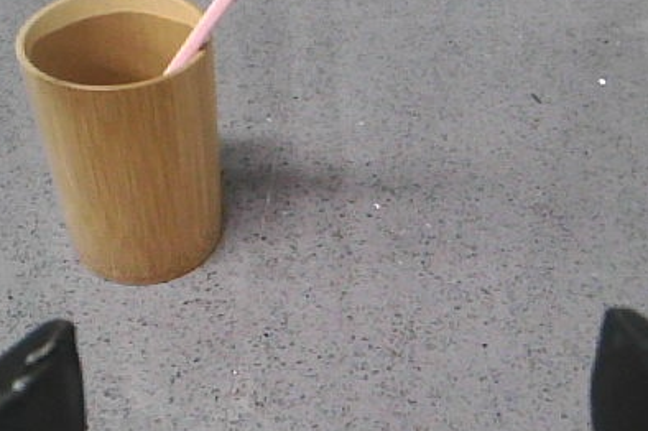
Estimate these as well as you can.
**For the gripper to line itself up with the bamboo holder @ <124, 137>, does it need to move left or right?
A: right
B: left**
B

**Would the fingertips stop short of the bamboo holder @ <124, 137> with the gripper advancing 5in?
A: No
B: Yes**
B

